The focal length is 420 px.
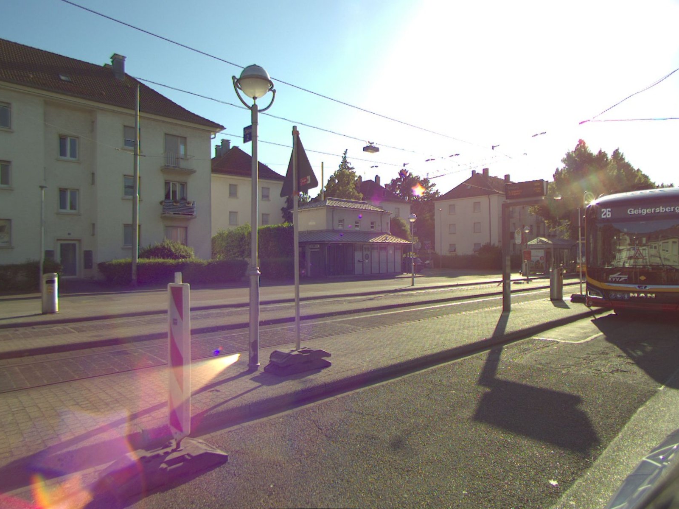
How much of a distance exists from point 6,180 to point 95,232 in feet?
15.8

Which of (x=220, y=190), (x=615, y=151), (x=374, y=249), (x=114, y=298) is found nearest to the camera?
(x=114, y=298)

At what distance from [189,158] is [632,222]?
24.6 meters

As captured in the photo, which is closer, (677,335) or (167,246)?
(677,335)

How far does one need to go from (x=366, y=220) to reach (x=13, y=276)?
83.4 ft

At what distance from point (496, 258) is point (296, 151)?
1969 inches

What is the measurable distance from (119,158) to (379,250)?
20.1 metres

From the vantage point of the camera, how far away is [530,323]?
8.92m

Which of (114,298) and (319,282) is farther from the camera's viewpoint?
(319,282)

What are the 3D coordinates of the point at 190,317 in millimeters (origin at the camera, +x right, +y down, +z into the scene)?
(-3891, 1584, 10819)

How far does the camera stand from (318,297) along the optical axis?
633 inches

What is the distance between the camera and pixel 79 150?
23460 mm

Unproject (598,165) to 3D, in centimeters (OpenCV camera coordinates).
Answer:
(2839, -944, 4781)

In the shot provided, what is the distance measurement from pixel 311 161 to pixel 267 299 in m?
9.97

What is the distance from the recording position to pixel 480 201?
6163 centimetres

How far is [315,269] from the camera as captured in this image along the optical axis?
32.4 metres

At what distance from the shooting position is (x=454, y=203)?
6454 cm

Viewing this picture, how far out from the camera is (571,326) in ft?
30.8

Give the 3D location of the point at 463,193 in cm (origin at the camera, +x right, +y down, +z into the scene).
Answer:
(1850, -887, 6411)

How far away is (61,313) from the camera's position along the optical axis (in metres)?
10.8

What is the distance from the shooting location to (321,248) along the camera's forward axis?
32.7 meters

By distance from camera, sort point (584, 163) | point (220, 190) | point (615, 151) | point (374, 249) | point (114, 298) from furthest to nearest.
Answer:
1. point (615, 151)
2. point (584, 163)
3. point (220, 190)
4. point (374, 249)
5. point (114, 298)

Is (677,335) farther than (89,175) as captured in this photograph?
No
